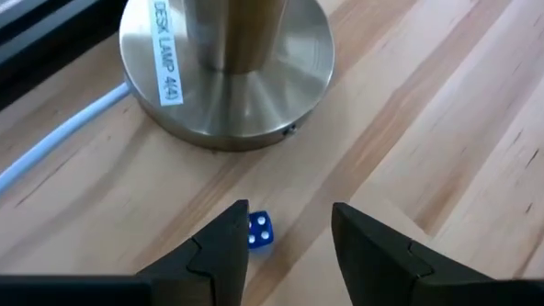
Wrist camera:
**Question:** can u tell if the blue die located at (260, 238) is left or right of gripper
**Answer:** left

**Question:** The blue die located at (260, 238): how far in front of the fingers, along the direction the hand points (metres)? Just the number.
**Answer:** 0.009

